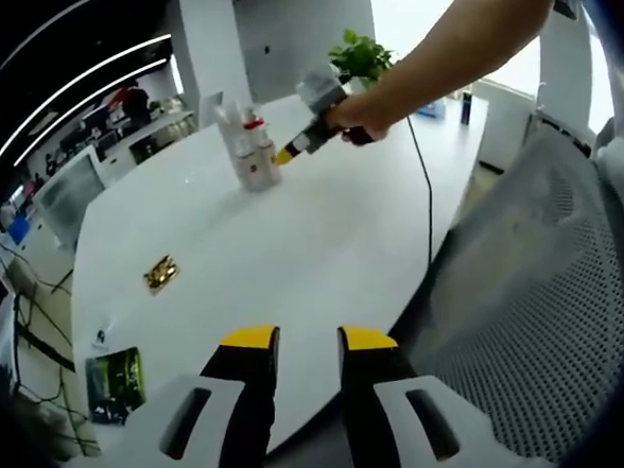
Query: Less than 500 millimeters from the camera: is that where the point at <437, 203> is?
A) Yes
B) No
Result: A
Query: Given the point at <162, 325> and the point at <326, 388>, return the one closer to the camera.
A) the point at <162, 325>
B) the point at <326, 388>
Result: B
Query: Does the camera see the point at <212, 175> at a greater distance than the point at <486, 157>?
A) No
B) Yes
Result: A
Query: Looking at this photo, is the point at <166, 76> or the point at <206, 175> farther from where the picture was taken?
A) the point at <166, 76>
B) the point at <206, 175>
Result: A
